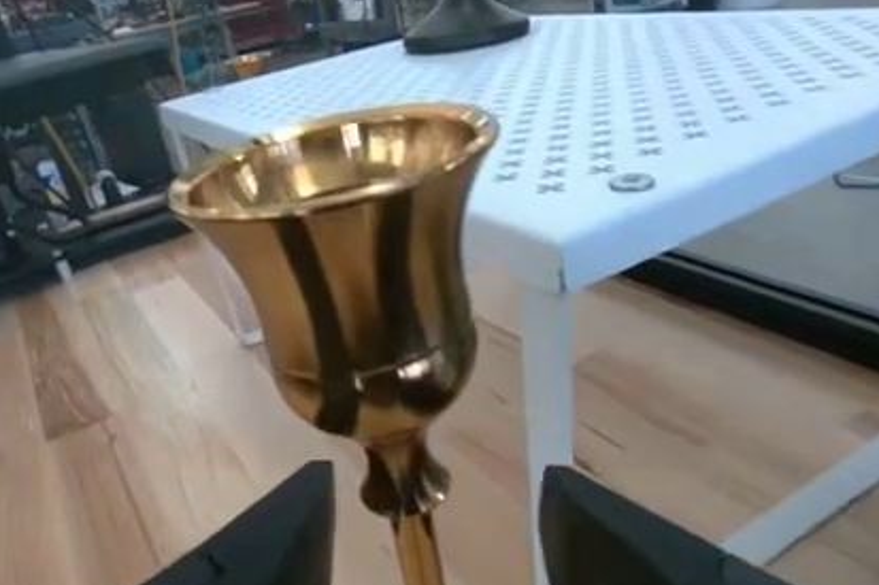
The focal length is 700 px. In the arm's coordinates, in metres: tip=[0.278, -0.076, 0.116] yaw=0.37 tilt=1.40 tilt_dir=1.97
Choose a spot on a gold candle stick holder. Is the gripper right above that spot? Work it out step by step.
Gold candle stick holder: at (343, 286)
Spot straight below the gripper: (440, 493)
Offset right in the image: about -0.005 m
Offset up in the image: about -0.023 m (as if seen from straight overhead; perspective puts the point's pixel above the landing spot)
Image right, in the arm's axes = (cos(yaw), sin(yaw)) = (cos(0.37), sin(0.37)) = (0.932, 0.362)
Image up, in the arm's axes = (-sin(yaw), cos(yaw)) = (-0.362, 0.932)
Move = offset right * image right + offset up * image up = -0.005 * (0.932, 0.362) + (-0.023) * (-0.362, 0.932) = (0.004, -0.023) m
Goal = tip + move = (0.278, -0.076) + (0.004, -0.023) = (0.282, -0.099) m
Length of the move = sqrt(0.004^2 + (-0.023)^2) = 0.023 m
Lined up (within 0.02 m)? 0.023 >= 0.02, so no
